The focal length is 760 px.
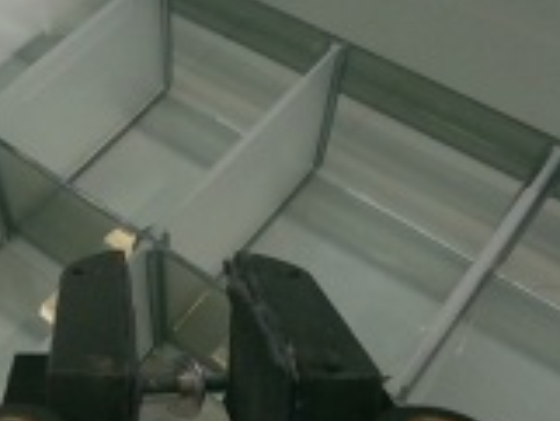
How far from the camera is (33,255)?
17.6 centimetres

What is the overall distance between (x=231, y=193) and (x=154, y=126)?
5.7 centimetres

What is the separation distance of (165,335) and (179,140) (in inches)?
2.43

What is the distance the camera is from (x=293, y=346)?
7.9cm

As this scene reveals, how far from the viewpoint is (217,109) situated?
0.690ft

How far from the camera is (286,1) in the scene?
237 mm

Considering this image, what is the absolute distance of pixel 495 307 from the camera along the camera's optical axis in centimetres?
18.1

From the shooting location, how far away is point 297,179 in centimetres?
19.1

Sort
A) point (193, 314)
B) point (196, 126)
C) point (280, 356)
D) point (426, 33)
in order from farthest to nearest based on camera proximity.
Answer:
point (426, 33), point (196, 126), point (193, 314), point (280, 356)

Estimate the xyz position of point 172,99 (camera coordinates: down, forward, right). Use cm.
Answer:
(-3.1, 21.1, -3.0)

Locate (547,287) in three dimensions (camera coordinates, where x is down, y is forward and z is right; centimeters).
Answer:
(1.8, 18.7, 5.9)

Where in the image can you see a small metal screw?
(182, 380)

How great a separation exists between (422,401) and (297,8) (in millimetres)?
125

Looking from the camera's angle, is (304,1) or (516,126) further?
(304,1)

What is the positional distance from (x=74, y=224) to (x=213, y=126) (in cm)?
6.7

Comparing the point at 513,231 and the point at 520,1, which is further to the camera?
the point at 520,1

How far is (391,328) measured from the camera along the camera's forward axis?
6.91 inches

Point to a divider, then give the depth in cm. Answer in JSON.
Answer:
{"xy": [248, 168], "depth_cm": 15.8}

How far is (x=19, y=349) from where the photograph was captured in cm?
16.2
